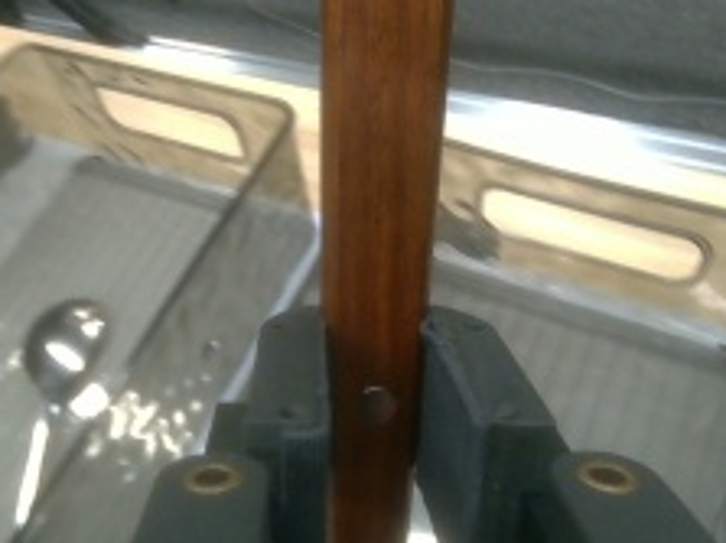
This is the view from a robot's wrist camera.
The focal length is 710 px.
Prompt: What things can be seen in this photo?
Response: Spoon, clear trays, wooden handle, gripper jaws

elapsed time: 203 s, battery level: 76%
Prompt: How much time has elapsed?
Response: The elapsed time is 203 s.

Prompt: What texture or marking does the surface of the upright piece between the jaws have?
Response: Wood grain with a round rivet

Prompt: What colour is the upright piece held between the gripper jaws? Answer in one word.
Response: Brown

Prompt: Please report the distance between the lens and the riveted wooden handle at 385,170.
Response: 8.1 cm.

